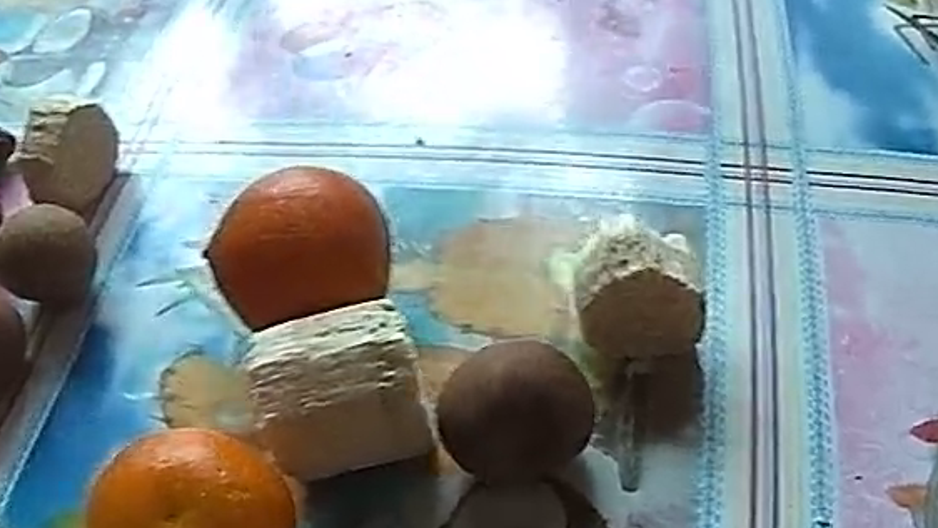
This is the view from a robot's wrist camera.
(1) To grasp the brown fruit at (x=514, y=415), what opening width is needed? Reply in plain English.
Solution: It's about 0.026 meters across.
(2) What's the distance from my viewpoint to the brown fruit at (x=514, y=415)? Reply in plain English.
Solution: Estimated at 0.165 meters.
